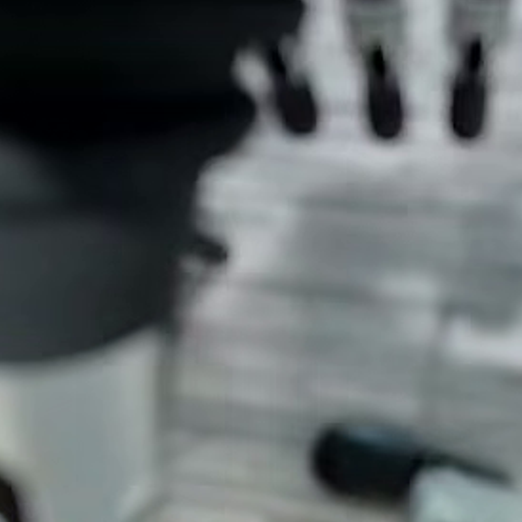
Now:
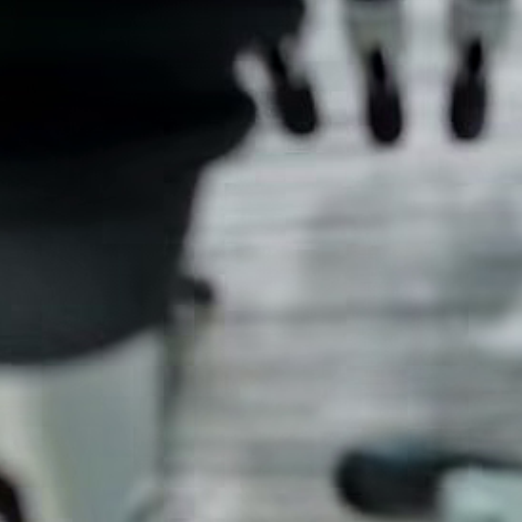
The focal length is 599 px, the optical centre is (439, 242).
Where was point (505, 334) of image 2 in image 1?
[507, 344]
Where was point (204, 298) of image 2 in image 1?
[216, 256]
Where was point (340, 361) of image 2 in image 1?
[337, 340]
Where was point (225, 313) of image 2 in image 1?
[233, 275]
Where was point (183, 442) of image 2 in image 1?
[173, 394]
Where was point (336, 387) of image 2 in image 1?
[329, 366]
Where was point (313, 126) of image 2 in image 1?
on the gripper
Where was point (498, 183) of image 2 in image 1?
out of view
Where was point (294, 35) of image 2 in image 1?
on the gripper
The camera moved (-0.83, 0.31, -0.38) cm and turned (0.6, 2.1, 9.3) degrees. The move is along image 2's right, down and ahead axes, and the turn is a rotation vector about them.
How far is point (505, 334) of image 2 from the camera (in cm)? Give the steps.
In image 1: (507, 344)
Lens distortion: small
Corrected for the turn = (507, 344) rotated by (-0.6, -2.1, -9.3) degrees = (501, 339)
Shift in y = 339 - 334 = 5 px, too small to triangulate
Estimated depth ≈ 61.8 cm
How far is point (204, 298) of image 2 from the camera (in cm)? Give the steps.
In image 1: (216, 256)
Lens distortion: small
Corrected for the turn = (216, 256) rotated by (-0.6, -2.1, -9.3) degrees = (196, 301)
Shift in x = 196 - 204 = -8 px, too small to triangulate
Estimated depth ≈ 66.5 cm
